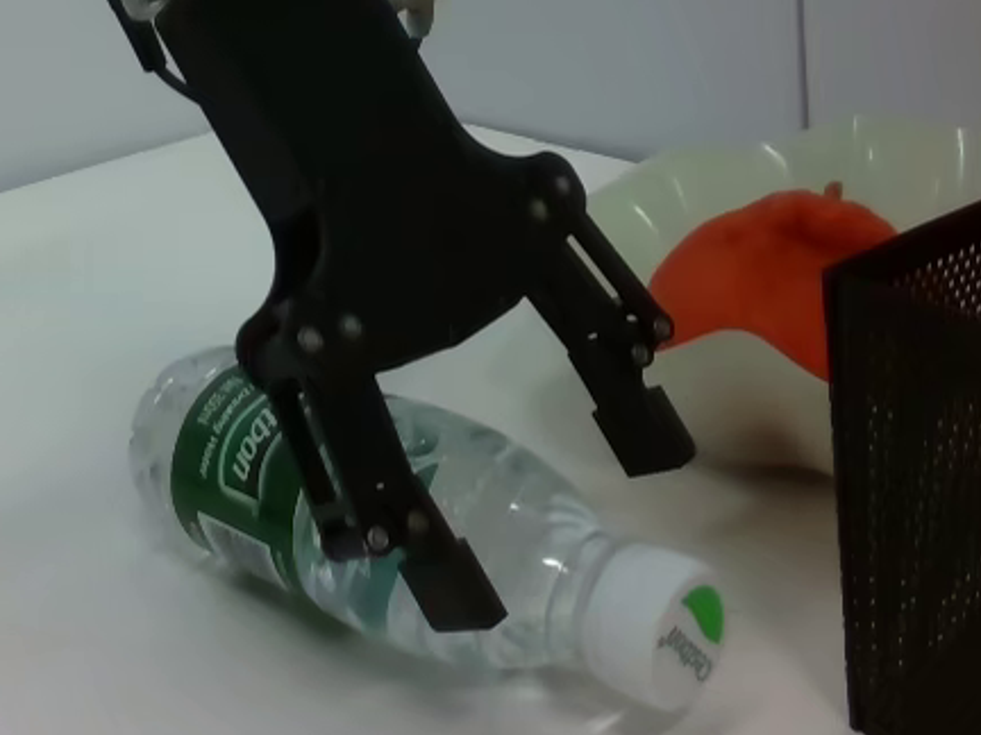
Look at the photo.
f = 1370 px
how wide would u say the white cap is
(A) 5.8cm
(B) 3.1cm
B
